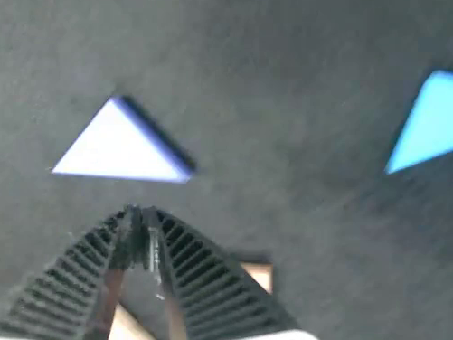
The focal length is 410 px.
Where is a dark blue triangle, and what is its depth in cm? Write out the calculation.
Location: (122, 145)
Edges: (123, 178), (129, 99)
Size in pixels = sqrt((129 - 123)^2 + (178 - 99)^2) = 79 px
Actual size: about 3.8 cm
Depth = focal length * actual size / size in pixels = 410 * 3.8 / 79 = 19.7 cm
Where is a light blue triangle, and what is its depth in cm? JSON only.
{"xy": [429, 122], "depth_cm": 14.2}
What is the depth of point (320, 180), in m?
0.167
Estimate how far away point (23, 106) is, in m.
0.213
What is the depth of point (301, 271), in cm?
17.9
